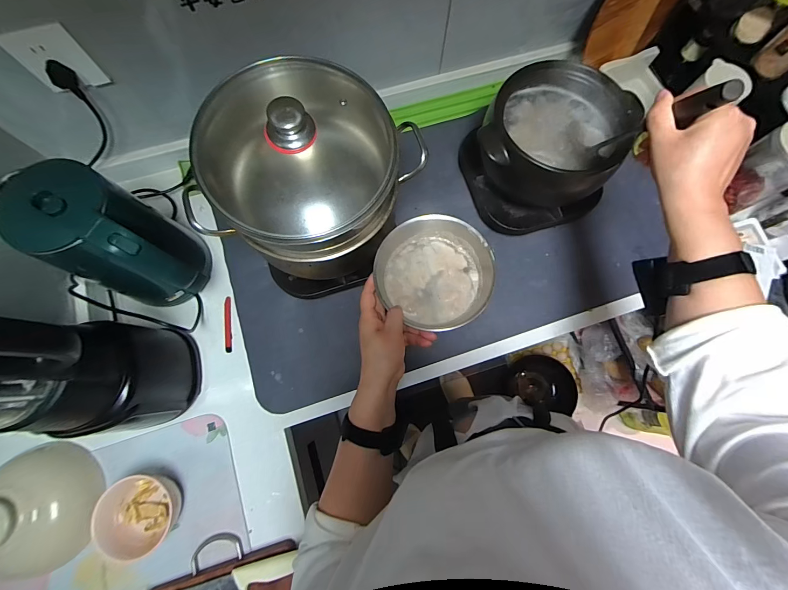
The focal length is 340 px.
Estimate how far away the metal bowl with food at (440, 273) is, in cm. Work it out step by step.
Opposite edges: (372, 273), (494, 273)
Real size ≈ 17.6 cm
Apparent size = 494 − 372 = 122 px
Depth = focal length × real size ÷ apparent size = 340 × 17.6 ÷ 122 = 49.0 cm
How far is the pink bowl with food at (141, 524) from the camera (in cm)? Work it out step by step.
Opposite edges: (91, 518), (178, 518)
Real size ≈ 13.4 cm
Apparent size = 178 − 91 = 87 px
Depth = focal length × real size ÷ apparent size = 340 × 13.4 ÷ 87 = 52.4 cm
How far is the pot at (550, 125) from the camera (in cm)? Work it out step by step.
Opposite edges: (594, 68), (514, 202)
Real size ≈ 26.6 cm
Apparent size = √((594 − 514)² + (202 − 68)²) = 156 px
Depth = focal length × real size ÷ apparent size = 340 × 26.6 ÷ 156 = 58.0 cm
